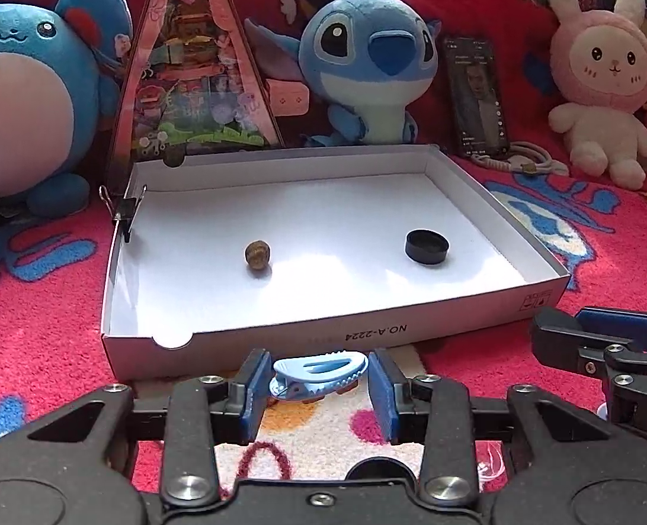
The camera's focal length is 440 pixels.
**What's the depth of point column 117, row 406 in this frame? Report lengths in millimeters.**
Around 86 mm.

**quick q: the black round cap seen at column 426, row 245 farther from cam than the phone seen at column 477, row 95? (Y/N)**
N

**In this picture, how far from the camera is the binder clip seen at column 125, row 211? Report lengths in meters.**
I'd estimate 0.296 m.

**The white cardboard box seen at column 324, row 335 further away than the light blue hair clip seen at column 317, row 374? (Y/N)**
Y

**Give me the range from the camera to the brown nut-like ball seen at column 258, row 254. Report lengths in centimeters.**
That's 29.9 cm.

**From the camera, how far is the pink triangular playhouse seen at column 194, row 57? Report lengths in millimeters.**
Roughly 355 mm from the viewpoint.

